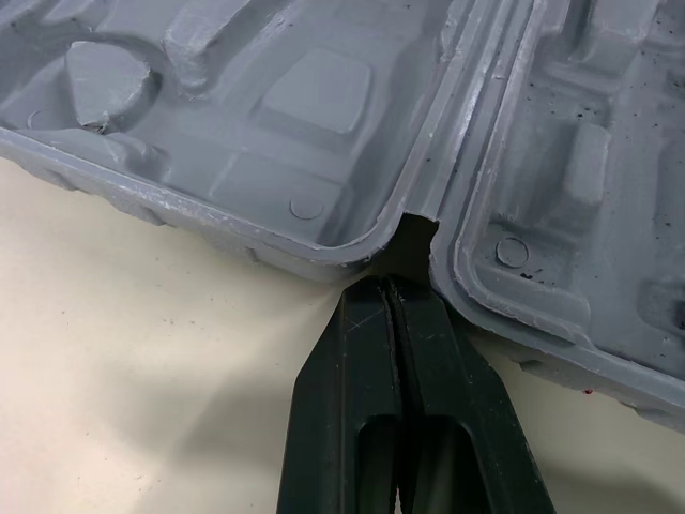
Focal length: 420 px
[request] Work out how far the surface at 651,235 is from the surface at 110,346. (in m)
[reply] I get 0.13 m.
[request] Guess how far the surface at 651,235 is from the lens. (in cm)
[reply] Depth: 10 cm.
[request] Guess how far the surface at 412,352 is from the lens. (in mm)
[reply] About 65 mm.
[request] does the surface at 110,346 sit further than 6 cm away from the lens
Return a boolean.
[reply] True
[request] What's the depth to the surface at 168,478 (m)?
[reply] It's about 0.08 m away.
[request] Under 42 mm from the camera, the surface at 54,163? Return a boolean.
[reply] False
